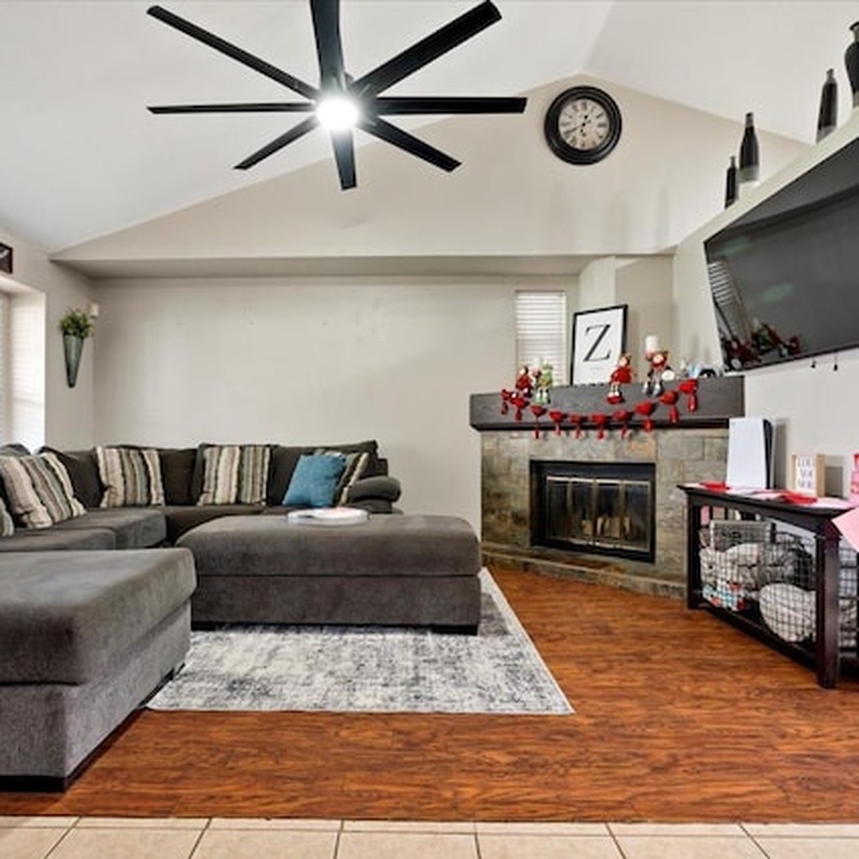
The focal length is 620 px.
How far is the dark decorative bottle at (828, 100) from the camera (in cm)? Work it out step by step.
Edge pixels: (832, 68), (824, 138)
Real size ≈ 33.9 cm
Size in the image = √((832 - 824)² + (138 - 68)²) = 70 px
Distance = focal length · real size / size in the image = 620 · 33.9 / 70 = 300.3 cm
